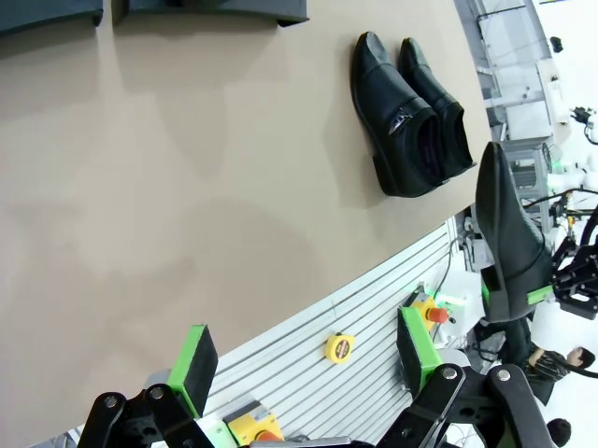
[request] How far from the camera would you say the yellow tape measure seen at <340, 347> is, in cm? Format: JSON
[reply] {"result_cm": 64.4}
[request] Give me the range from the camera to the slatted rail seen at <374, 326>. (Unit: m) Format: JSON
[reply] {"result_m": 0.738}
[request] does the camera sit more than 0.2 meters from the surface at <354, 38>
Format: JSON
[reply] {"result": true}
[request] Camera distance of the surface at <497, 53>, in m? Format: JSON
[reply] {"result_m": 3.137}
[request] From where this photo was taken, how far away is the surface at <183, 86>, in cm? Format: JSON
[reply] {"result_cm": 32.8}
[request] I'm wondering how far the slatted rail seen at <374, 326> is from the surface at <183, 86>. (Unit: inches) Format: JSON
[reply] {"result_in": 24.7}
